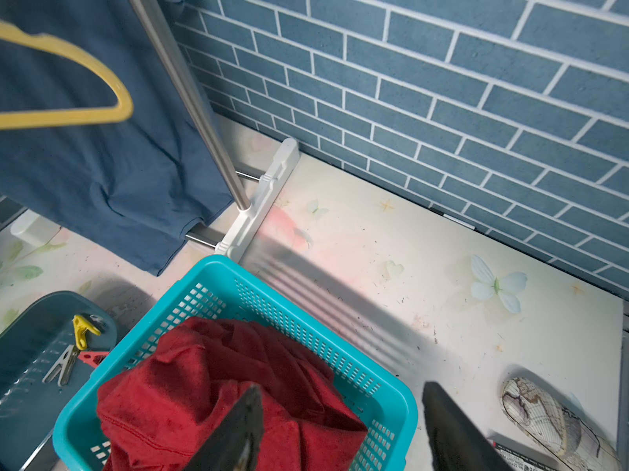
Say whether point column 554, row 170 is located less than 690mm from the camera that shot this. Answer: yes
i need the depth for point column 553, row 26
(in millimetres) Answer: 264mm
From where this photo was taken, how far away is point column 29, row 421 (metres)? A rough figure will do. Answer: 0.42m
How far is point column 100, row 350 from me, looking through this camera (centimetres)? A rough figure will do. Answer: 46cm
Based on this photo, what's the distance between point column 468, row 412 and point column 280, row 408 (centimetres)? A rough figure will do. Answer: 29cm
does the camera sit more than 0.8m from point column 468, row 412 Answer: no
